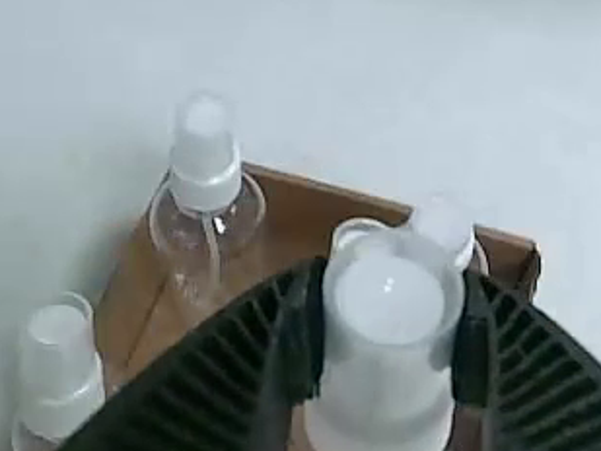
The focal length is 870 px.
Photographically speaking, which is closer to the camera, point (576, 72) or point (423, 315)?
point (423, 315)

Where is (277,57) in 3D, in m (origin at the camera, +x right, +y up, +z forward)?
(-0.013, 0.093, 0.485)

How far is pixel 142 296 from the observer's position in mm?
393

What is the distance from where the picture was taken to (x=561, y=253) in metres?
0.424

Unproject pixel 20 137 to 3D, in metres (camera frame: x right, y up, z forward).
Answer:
(-0.138, 0.045, 0.459)

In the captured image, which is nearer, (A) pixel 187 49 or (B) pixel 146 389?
(B) pixel 146 389

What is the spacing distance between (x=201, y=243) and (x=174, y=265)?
0.024m

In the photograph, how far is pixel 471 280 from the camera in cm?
13.3

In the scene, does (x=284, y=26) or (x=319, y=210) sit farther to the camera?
(x=284, y=26)

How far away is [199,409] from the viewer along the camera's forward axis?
10.5 cm

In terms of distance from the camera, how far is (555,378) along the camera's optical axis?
10.7cm

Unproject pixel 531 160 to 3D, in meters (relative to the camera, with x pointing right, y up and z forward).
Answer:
(0.121, 0.034, 0.450)

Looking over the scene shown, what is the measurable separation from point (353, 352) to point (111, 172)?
13.13 inches

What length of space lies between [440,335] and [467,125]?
0.347m

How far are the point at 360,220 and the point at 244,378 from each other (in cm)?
28.2

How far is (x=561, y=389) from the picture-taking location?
0.345 ft

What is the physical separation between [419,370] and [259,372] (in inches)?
1.16

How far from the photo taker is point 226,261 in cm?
33.4

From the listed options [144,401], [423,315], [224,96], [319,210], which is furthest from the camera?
[224,96]

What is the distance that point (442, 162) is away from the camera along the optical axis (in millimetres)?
450

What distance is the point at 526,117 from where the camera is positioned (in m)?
0.464

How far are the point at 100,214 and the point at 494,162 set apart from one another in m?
0.198

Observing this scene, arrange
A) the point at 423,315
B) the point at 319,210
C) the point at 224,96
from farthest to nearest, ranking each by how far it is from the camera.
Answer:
the point at 224,96, the point at 319,210, the point at 423,315
